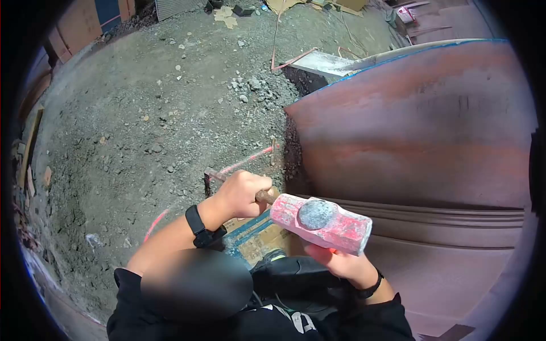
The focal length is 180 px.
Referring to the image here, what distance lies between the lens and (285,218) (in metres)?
0.183

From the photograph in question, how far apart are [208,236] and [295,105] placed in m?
0.489

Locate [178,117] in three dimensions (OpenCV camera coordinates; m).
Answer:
(-0.317, -0.177, 0.476)

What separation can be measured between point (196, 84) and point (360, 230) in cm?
61.7

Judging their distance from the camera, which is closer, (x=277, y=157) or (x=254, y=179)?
(x=254, y=179)

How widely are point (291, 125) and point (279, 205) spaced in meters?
0.483

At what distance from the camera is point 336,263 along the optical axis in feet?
0.647

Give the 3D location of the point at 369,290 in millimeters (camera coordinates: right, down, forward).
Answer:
(165, 209, 227)

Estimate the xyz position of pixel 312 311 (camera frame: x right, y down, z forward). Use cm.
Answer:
(8.7, 33.8, 32.1)

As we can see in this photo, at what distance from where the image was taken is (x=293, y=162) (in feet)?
2.214

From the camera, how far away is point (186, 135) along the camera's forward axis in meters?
0.493

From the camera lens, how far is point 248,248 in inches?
23.86

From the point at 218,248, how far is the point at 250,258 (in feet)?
0.454

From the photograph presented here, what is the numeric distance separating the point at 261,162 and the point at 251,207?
368mm

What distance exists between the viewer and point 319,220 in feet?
0.507

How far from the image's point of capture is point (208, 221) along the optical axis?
0.255 meters

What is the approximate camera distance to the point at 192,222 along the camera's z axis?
0.804 ft

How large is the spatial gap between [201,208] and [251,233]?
15.13 inches

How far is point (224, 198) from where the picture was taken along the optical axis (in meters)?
0.271
